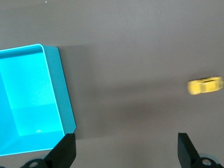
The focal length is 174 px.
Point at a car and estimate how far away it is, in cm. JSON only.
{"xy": [205, 86], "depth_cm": 56.6}
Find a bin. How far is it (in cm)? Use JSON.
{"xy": [61, 91], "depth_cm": 55.4}
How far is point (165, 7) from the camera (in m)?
0.547
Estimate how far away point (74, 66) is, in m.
0.591
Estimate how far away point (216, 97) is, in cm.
59.2
